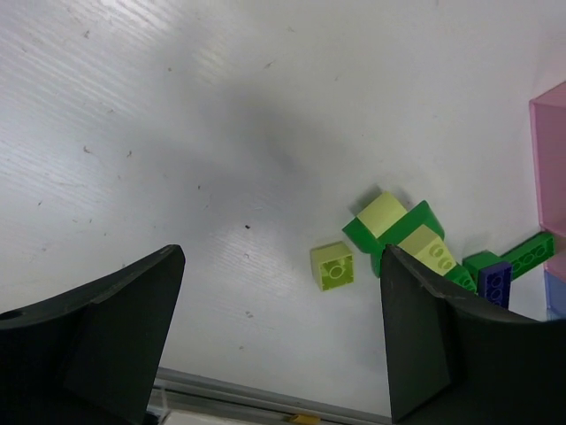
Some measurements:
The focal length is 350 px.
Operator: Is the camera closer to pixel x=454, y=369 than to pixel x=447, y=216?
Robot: Yes
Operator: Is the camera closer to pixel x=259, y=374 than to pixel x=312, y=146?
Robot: No
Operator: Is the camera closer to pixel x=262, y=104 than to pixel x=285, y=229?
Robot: Yes
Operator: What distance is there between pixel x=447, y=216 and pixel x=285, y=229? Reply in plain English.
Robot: Pixel x=447, y=216 and pixel x=285, y=229 sit about 16.3 cm from each other.
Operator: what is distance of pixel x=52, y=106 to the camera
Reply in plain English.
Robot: From the lens, pixel x=52, y=106 is about 20.8 cm away.
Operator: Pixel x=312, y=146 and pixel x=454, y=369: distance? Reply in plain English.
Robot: distance from pixel x=312, y=146 to pixel x=454, y=369 is roughly 20.8 cm
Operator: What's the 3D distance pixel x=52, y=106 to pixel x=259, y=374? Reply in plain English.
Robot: Measured point to point, pixel x=52, y=106 and pixel x=259, y=374 are 29.5 cm apart.
